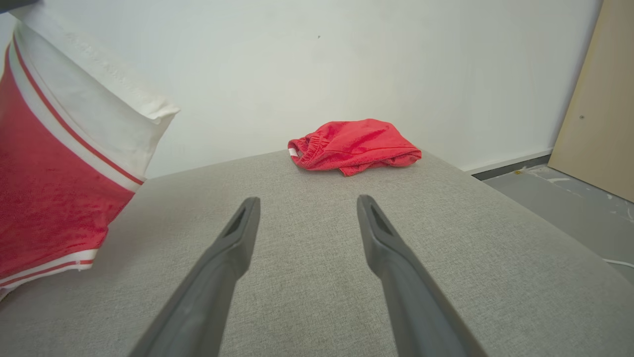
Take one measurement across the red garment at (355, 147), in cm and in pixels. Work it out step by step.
Physical span ≈ 19.9 cm
Endpoints: (290, 153), (410, 143)
Apparent span = √((410 − 290)² + (153 − 143)²) = 120 px
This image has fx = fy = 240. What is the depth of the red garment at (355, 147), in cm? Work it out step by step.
Depth = focal length × physical span / apparent span = 240 × 19.9 / 120 = 39.8 cm
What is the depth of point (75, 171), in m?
0.191
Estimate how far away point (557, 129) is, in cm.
90.2
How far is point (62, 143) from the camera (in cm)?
17.9
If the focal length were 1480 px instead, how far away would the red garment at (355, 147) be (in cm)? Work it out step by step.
Depth = focal length × physical span / apparent span = 1480 × 19.9 / 120 = 245.4 cm
